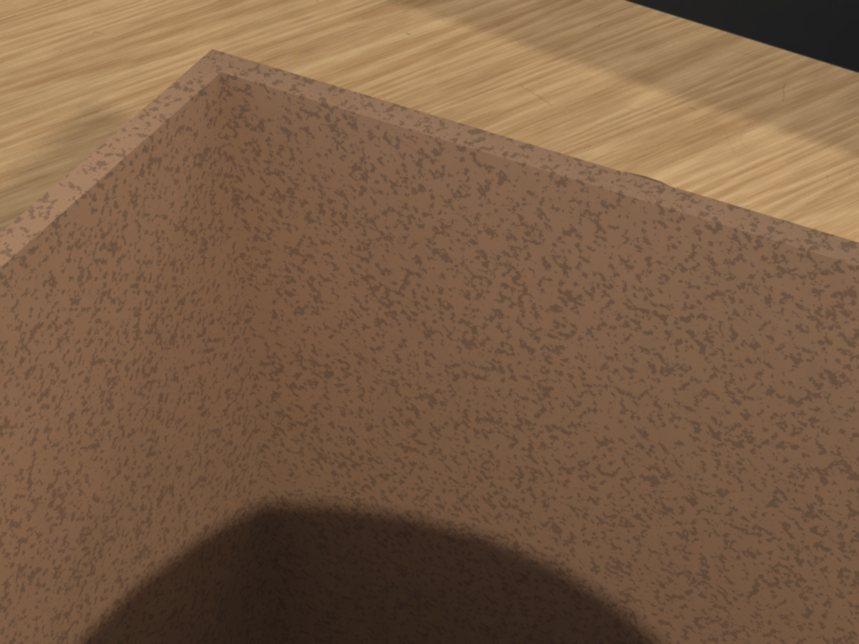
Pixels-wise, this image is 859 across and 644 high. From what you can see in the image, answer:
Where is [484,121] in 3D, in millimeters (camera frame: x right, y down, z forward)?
(22, -82, 757)

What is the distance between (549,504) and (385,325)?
0.055 m

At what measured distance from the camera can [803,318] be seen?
0.351 metres

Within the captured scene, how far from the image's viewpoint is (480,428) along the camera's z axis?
1.364 feet

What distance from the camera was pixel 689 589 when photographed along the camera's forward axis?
0.413 m

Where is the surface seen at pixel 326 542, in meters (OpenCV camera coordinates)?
(-0.026, 0.056, 0.471)

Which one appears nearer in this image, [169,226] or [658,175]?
[169,226]

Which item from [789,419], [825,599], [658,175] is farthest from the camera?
[658,175]

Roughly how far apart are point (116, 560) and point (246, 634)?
8.3 cm

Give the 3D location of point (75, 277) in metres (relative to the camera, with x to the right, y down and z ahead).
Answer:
(-0.069, -0.009, 0.364)

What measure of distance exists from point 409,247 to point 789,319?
8.4 cm

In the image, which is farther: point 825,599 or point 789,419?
point 825,599

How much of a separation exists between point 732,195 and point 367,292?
339mm

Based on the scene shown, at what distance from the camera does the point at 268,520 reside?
0.478 meters

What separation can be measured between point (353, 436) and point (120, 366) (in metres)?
0.071

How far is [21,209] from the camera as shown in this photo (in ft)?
2.353

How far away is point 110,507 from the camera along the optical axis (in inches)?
15.90

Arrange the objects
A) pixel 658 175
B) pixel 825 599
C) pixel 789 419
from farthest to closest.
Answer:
pixel 658 175 > pixel 825 599 > pixel 789 419

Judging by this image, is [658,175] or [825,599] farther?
[658,175]

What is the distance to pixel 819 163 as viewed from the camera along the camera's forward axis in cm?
73.2

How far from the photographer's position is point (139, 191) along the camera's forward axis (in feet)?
1.230

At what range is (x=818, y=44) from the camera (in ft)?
1.855

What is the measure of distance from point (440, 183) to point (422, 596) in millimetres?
131
